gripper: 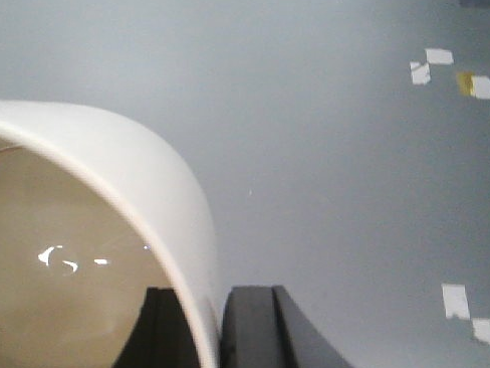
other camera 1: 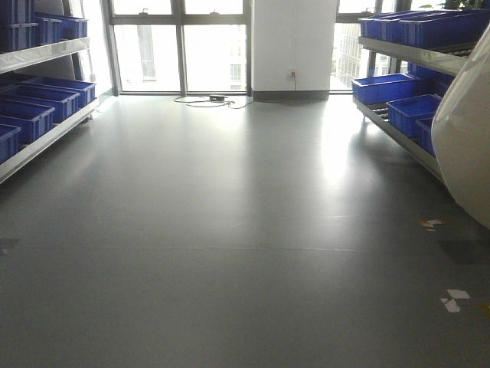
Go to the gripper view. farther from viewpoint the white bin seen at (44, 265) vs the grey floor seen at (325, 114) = the grey floor
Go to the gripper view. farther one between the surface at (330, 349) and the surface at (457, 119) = the surface at (457, 119)
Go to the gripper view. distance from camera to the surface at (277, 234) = 1.151 m
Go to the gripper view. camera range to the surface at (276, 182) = 1.219 m
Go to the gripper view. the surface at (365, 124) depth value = 1.352 m
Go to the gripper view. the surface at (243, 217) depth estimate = 1.139 m
